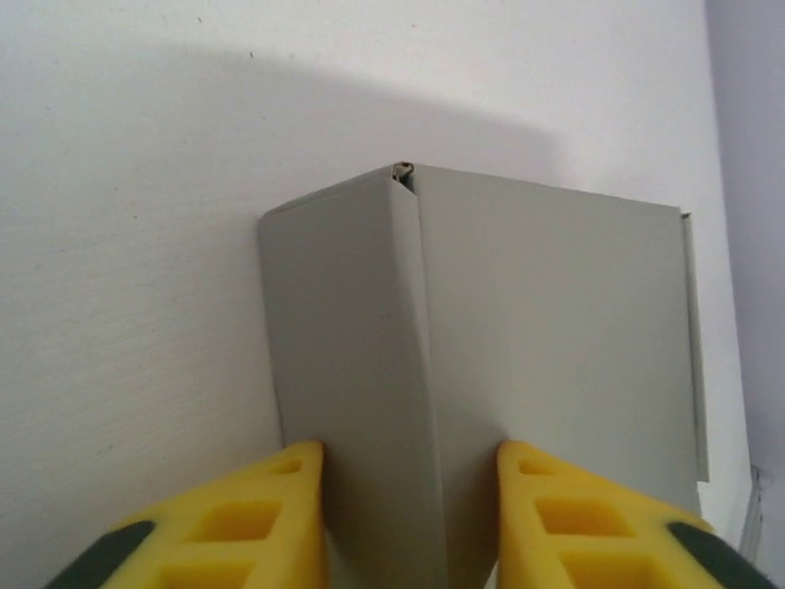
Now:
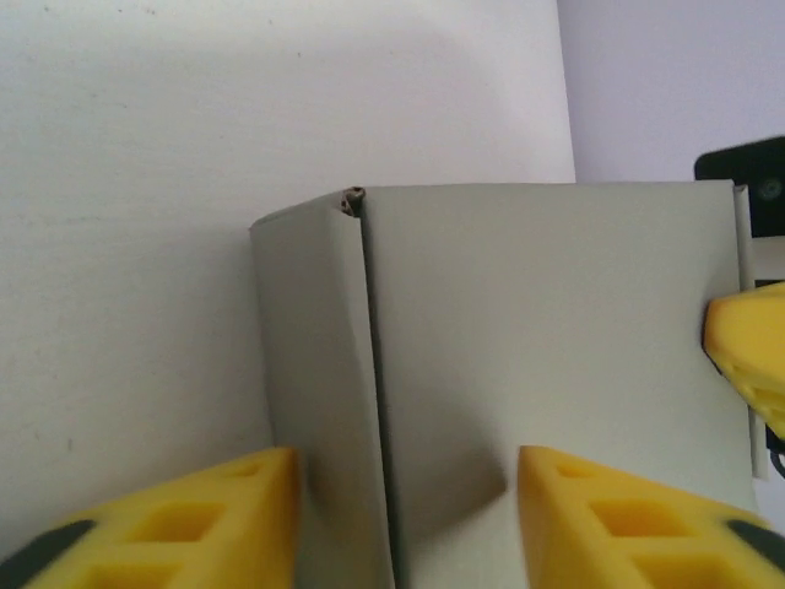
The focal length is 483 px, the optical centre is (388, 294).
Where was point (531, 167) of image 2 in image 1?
[657, 123]
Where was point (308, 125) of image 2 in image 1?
[278, 133]
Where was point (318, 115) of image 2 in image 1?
[295, 117]
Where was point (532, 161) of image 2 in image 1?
[659, 114]
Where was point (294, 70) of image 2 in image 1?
[253, 63]
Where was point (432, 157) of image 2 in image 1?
[492, 138]
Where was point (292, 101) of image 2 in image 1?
[249, 105]
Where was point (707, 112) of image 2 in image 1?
out of view
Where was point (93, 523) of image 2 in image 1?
on the gripper
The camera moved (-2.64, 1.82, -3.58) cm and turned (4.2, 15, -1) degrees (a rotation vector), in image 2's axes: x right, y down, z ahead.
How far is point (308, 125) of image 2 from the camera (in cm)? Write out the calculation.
In image 1: (278, 133)
Lens distortion: small
Corrected for the turn = (278, 133) rotated by (-4.2, -15, 1) degrees = (140, 155)
Parallax in x = 140 - 308 = -168 px
Pixels from centre = 140 - 388 = -248 px
Depth = (focal length * move right - pixels from centre * move ahead) / parallax = (483 * (-2.64) - (-248) * (-3.58)) / (-168) = (-1275.12 - 887.84) / (-168) = -2162.96 / (-168) = 12.9 cm
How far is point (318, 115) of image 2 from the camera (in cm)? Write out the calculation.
In image 1: (295, 117)
Lens distortion: small
Corrected for the turn = (295, 117) rotated by (-4.2, -15, 1) degrees = (161, 140)
Parallax in x = 161 - 318 = -157 px
Pixels from centre = 161 - 388 = -227 px
Depth = (focal length * move right - pixels from centre * move ahead) / parallax = (483 * (-2.64) - (-227) * (-3.58)) / (-157) = (-1275.12 - 812.66) / (-157) = -2087.78 / (-157) = 13.3 cm
